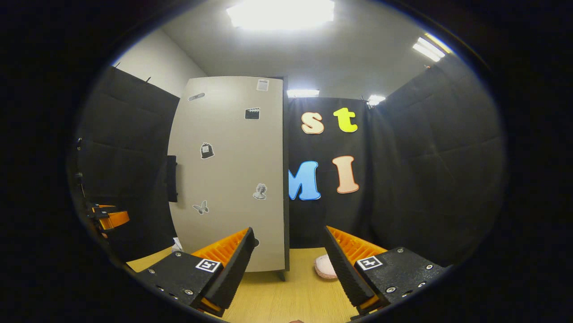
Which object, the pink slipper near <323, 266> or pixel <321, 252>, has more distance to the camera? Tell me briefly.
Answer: I'd go with pixel <321, 252>.
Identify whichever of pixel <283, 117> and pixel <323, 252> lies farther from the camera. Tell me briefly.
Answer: Pixel <323, 252> is more distant.
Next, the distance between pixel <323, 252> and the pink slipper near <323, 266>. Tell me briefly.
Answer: 24.8 cm
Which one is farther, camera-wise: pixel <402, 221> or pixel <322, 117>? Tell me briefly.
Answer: Pixel <322, 117> is deeper.
